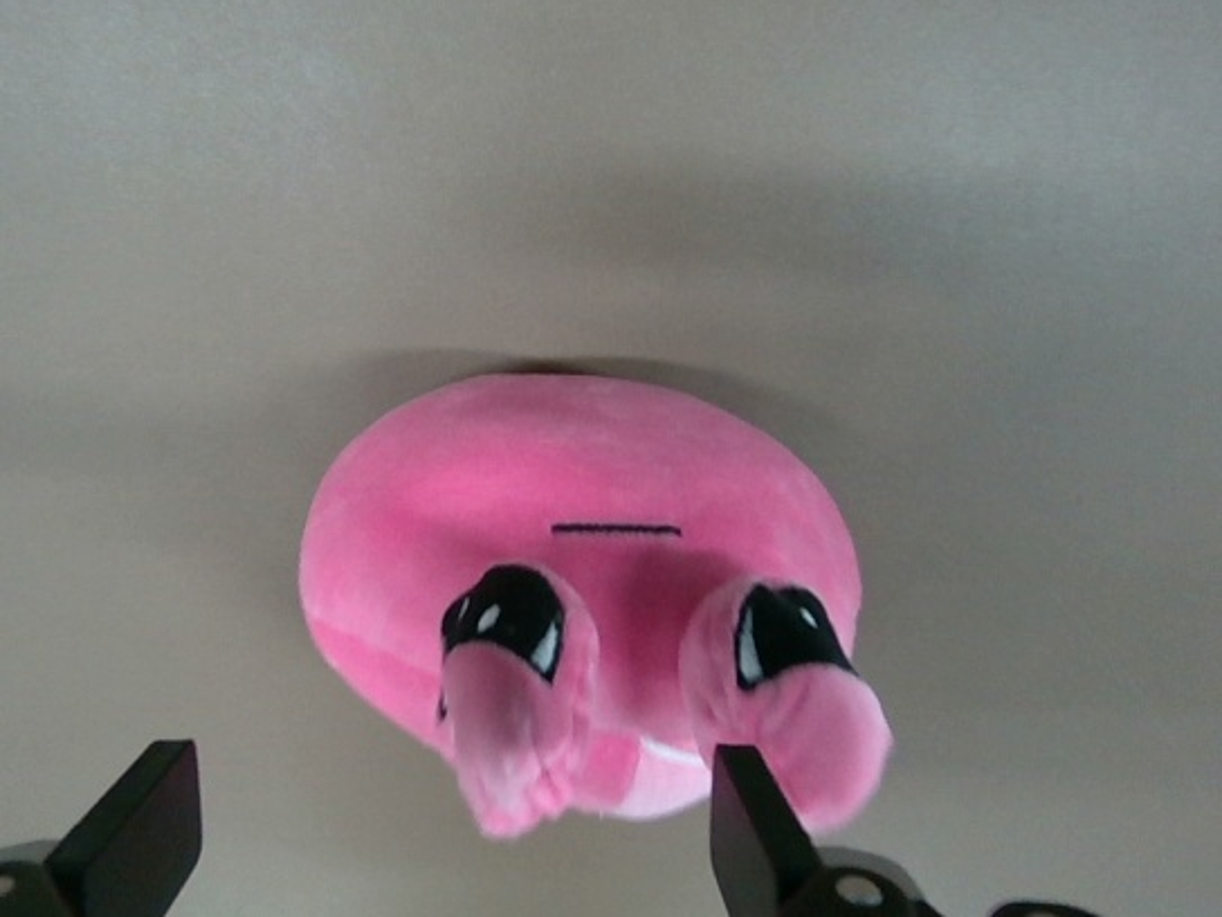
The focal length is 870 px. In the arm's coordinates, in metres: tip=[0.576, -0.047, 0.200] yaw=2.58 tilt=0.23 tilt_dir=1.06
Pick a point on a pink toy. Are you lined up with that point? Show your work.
Pink toy: at (630, 574)
Spot straight below the gripper: (458, 753)
Error right in the image: about 0.043 m
Error up in the image: about 0.012 m
Image right, in the arm's axes = (cos(yaw), sin(yaw)) = (cos(2.58), sin(2.58)) = (-0.846, 0.533)
Image up, in the arm's axes = (-sin(yaw), cos(yaw)) = (-0.533, -0.846)
Move = error right * image right + error up * image up = 0.043 * (-0.846, 0.533) + 0.012 * (-0.533, -0.846) = (-0.043, 0.013) m
New position = tip + move = (0.576, -0.047) + (-0.043, 0.013) = (0.533, -0.034) m
Length of the move = sqrt((-0.043)^2 + 0.013^2) = 0.045 m
Lined up (within 0.02 m)? 0.045 >= 0.02, so no
